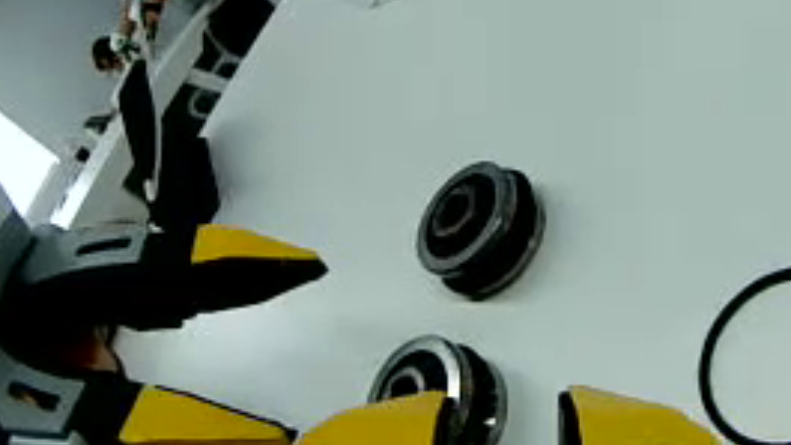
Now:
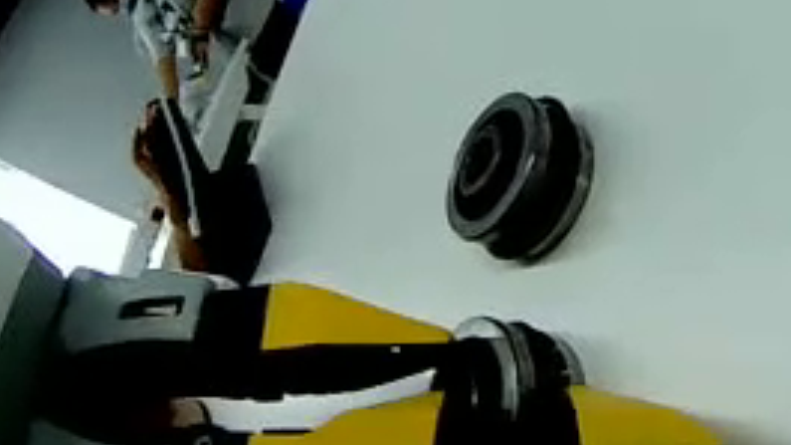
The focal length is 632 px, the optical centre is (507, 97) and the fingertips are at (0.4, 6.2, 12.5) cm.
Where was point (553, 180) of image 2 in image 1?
[512, 240]
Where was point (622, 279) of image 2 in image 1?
[545, 324]
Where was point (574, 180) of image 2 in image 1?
[527, 242]
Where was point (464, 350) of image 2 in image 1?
[416, 360]
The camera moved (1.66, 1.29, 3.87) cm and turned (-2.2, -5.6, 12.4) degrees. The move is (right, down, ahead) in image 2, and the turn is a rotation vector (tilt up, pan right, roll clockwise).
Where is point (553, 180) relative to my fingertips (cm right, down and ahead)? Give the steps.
Same point in image 1: (512, 240)
Lens distortion: small
Without the rotation = (512, 240) rotated by (2.2, 5.6, -12.4) degrees = (601, 205)
Shift in x = 601 - 553 = 48 px
Pixels from centre = 601 - 507 = 94 px
Depth = (focal length × move right - pixels from centre × move ahead) / shift = (632 × 1.66 - 94 × 3.87) / 48 = (1049.12 - 363.78) / 48 = 685.34 / 48 = 14.3 cm
Right of the camera = (x - centre x) × depth / focal length = (553 - 507) × 14.3 / 632 = 1.0 cm
Down from the camera = (y - centre y) × depth / focal length = (180 - 97) × 14.3 / 632 = 1.9 cm
From the fingertips = (right, down, depth) - fingertips = (1.0, 1.9, 14.3) - (0.4, 6.2, 12.5) = (0.6, -4.3, 1.8) cm
Is that point where the fingertips would close? no
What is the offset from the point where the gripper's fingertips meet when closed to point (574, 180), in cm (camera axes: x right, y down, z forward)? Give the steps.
Same point in image 1: (527, 242)
Lens distortion: small
Without the rotation = (527, 242) rotated by (2.2, 5.6, -12.4) degrees = (617, 204)
Shift in x = 617 - 574 = 43 px
Pixels from centre = 617 - 507 = 110 px
Depth = (focal length × move right - pixels from centre × move ahead) / shift = (632 × 1.66 - 110 × 3.87) / 43 = (1049.12 - 425.7) / 43 = 623.42 / 43 = 14.5 cm
Right of the camera = (x - centre x) × depth / focal length = (574 - 507) × 14.5 / 632 = 1.5 cm
Down from the camera = (y - centre y) × depth / focal length = (180 - 97) × 14.5 / 632 = 1.9 cm
From the fingertips = (right, down, depth) - fingertips = (1.5, 1.9, 14.5) - (0.4, 6.2, 12.5) = (1.1, -4.3, 2.0) cm
Is that point where the fingertips would close? no
